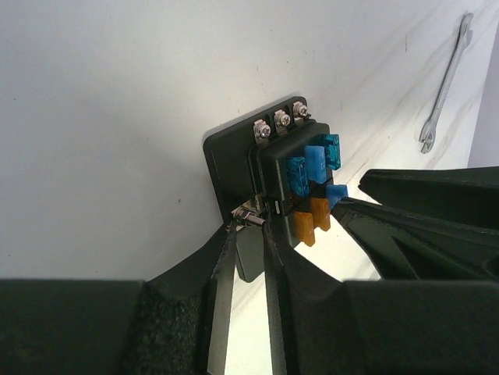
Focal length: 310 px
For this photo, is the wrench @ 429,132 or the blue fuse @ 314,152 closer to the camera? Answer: the blue fuse
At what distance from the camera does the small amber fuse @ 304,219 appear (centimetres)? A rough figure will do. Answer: approx. 15 centimetres
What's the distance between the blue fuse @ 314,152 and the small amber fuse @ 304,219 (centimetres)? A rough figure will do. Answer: approx. 3 centimetres
